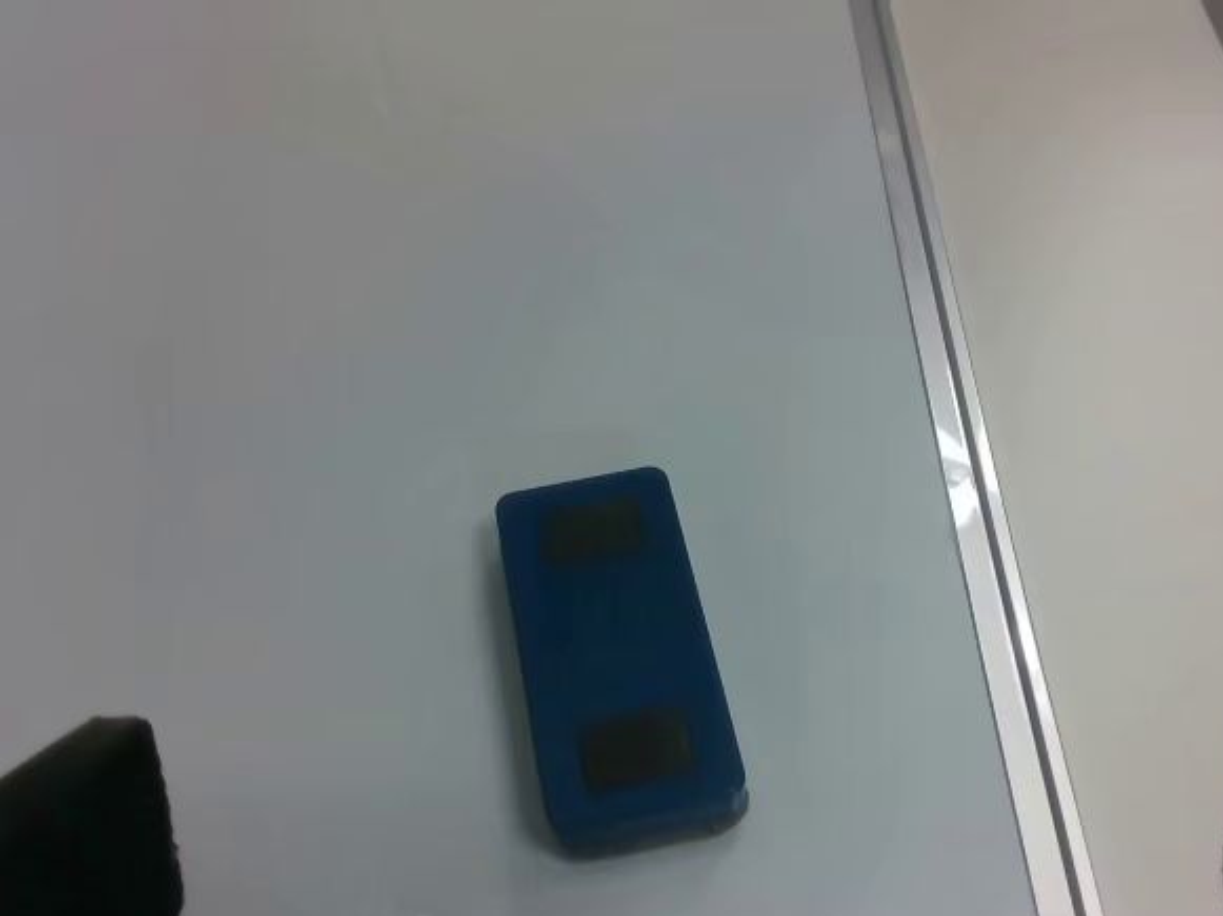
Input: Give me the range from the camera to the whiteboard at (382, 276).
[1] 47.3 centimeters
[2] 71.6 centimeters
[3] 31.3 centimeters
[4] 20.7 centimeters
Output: [1]
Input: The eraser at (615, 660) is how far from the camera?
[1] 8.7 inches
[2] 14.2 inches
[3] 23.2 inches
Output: [2]
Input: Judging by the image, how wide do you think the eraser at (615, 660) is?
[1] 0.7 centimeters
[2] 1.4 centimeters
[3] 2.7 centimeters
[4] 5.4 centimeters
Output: [4]
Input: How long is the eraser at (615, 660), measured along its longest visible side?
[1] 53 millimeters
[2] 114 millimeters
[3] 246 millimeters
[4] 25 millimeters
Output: [2]
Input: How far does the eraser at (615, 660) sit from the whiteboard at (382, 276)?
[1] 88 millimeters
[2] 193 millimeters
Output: [2]
